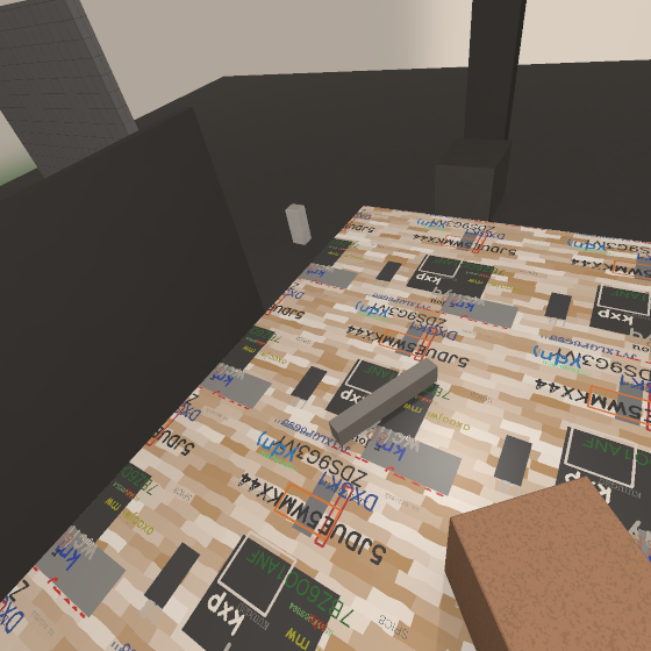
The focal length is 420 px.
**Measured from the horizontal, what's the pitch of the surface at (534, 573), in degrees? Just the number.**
0

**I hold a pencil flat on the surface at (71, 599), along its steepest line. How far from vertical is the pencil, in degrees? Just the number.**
90

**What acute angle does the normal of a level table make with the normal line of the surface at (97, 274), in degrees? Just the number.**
90

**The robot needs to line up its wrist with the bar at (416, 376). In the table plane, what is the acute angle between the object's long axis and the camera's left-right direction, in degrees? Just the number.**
33

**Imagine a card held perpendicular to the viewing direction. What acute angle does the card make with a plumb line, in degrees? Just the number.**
43

